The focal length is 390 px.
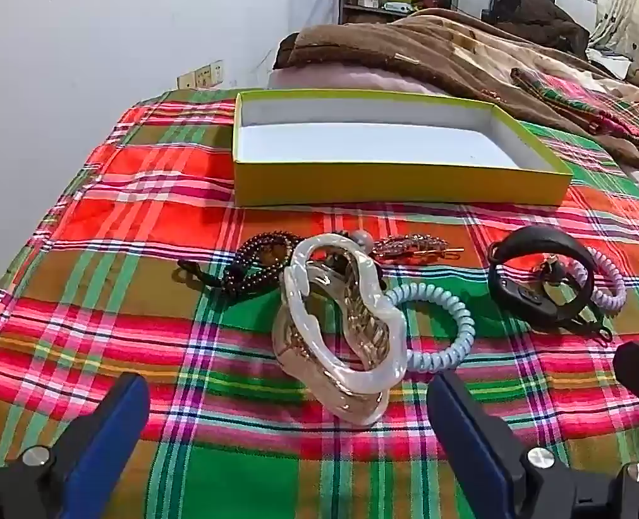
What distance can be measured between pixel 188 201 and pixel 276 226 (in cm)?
6.7

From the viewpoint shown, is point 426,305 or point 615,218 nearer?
point 426,305

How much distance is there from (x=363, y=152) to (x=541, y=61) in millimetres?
1082

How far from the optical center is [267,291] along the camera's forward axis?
0.206 meters

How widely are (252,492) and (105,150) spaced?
1.065 feet

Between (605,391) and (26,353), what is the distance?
12.39 inches

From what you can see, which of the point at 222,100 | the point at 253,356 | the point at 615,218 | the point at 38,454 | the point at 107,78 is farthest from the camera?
the point at 107,78

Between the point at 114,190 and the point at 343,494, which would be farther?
the point at 114,190

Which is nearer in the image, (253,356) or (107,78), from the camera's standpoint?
(253,356)

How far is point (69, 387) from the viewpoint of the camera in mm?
150

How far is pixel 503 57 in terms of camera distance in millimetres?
879

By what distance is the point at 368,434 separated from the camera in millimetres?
149

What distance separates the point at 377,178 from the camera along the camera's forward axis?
0.262 m

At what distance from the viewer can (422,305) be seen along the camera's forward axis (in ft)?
0.679

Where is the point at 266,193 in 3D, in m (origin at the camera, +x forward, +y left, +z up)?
(0.257, 0.035, 0.044)

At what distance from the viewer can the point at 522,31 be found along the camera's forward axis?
1.774m

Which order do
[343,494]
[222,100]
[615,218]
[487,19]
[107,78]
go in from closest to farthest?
[343,494]
[615,218]
[222,100]
[107,78]
[487,19]

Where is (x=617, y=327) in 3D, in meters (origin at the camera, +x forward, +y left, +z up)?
(0.202, -0.202, -0.043)

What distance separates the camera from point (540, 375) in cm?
17.1

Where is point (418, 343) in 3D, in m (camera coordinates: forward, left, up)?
(0.189, -0.051, -0.042)

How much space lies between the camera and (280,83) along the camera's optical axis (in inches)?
24.52

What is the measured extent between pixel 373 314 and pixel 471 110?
1.074ft
